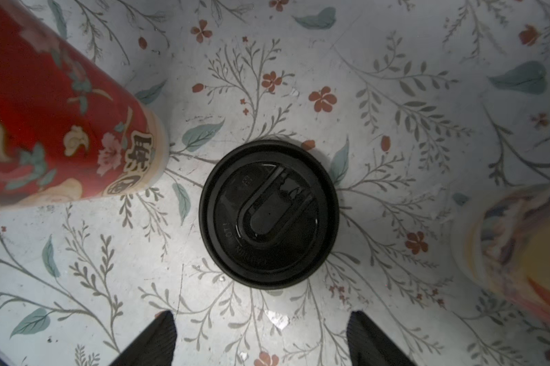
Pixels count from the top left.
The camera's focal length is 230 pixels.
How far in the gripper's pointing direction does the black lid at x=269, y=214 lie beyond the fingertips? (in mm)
53 mm.
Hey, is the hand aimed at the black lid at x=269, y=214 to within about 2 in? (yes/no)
Yes.
